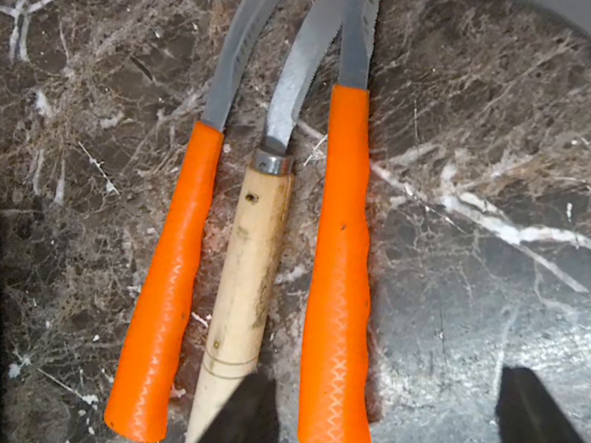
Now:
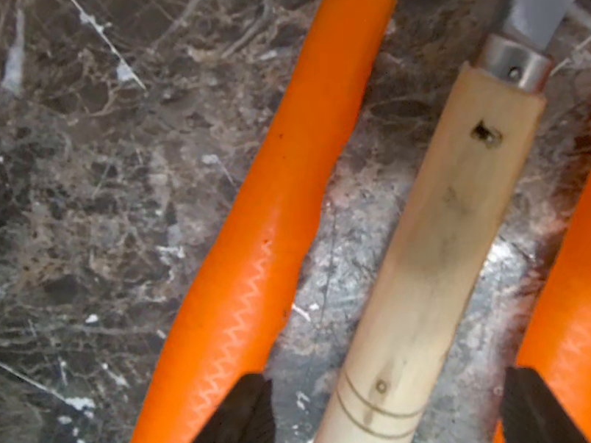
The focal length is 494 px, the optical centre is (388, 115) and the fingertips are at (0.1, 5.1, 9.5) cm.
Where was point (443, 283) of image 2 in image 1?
[239, 280]
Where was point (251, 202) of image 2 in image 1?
[163, 251]
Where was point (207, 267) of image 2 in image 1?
[143, 291]
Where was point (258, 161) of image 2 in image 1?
[165, 228]
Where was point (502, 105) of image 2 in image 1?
[257, 181]
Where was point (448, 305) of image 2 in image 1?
[244, 292]
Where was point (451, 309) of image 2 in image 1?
[246, 294]
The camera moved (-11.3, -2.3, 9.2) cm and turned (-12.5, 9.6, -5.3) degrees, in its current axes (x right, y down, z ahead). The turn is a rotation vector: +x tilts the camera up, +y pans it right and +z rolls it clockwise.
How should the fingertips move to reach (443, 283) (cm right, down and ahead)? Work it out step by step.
In image 1: (239, 280)
Lens distortion: small
Corrected for the turn = (239, 280) rotated by (12.5, -9.6, 5.3) degrees = (142, 155)
Disparity in x = 142 − 443 = -301 px
Pixels from centre = 142 − 388 = -246 px
Depth = (focal length × move right − pixels from centre × move ahead) ÷ disparity = (494 × (-11.3) − (-246) × 9.2) ÷ (-301) = (-5582.2 − (-2263.2)) ÷ (-301) = -3319 ÷ (-301) = 11.0 cm
Right of the camera ≈ 1.2 cm
Down from the camera ≈ 3.5 cm
From the fingertips = (right, down, depth) − fingertips = (1.2, 3.5, 11.0) − (0.1, 5.1, 9.5) = (1.1, -1.6, 1.5) cm
Would the fingertips close on that exact spot? no
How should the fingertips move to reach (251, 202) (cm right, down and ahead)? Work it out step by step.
In image 1: (163, 251)
Lens distortion: small
Corrected for the turn = (163, 251) rotated by (12.5, -9.6, 5.3) degrees = (56, 121)
Disparity in x = 56 − 251 = -195 px
Pixels from centre = 56 − 388 = -332 px
Depth = (focal length × move right − pixels from centre × move ahead) ÷ disparity = (494 × (-11.3) − (-332) × 9.2) ÷ (-195) = (-5582.2 − (-3054.4)) ÷ (-195) = -2527.8 ÷ (-195) = 13.0 cm
Right of the camera ≈ -3.6 cm
Down from the camera ≈ 2.1 cm
From the fingertips = (right, down, depth) − fingertips = (-3.6, 2.1, 13.0) − (0.1, 5.1, 9.5) = (-3.7, -3.0, 3.5) cm
Would the fingertips close on that exact spot? no
